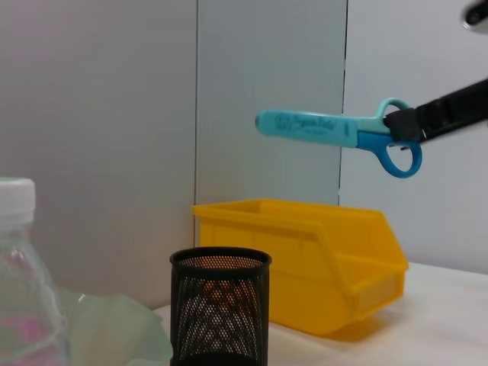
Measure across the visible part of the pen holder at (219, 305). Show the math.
Physical size ≈ 7.5 cm
Edge pixels: (171, 306), (268, 306)
Size in the image = 268 - 171 = 97 px
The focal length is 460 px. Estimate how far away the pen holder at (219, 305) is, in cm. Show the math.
Depth = focal length * physical size / size in the image = 460 * 7.5 / 97 = 35.6 cm
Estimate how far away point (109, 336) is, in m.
0.401
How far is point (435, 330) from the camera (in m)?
0.504
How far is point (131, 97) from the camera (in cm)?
50.6
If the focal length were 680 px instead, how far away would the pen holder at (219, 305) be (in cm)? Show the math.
Depth = focal length * physical size / size in the image = 680 * 7.5 / 97 = 52.6 cm
